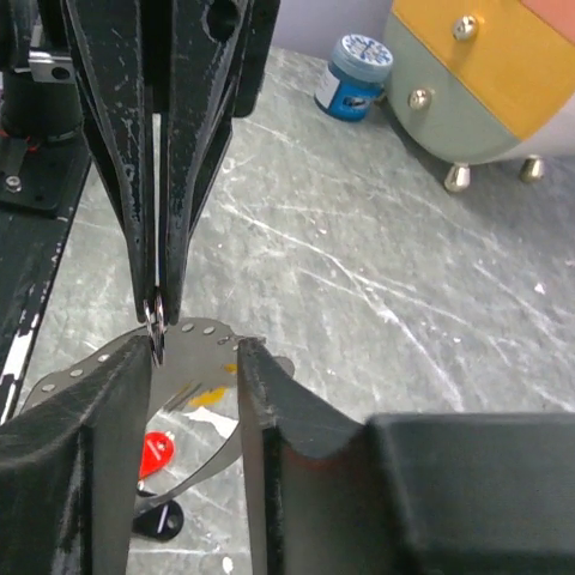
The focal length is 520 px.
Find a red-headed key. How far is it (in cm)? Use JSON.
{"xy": [157, 452], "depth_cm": 31.0}
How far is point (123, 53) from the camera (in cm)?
12.6
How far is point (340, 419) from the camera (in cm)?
8.7
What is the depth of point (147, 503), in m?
0.291
